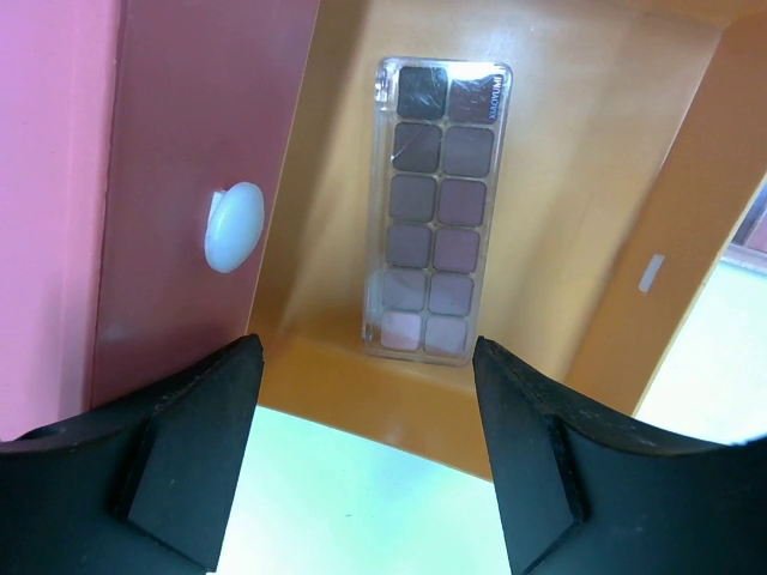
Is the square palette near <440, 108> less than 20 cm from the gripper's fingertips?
Yes.

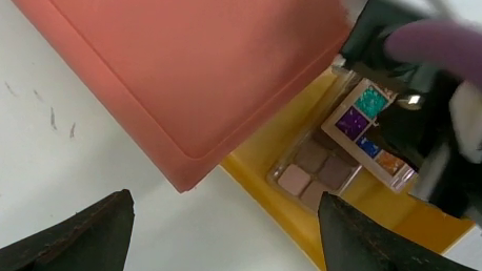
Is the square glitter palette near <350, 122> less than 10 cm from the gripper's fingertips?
No.

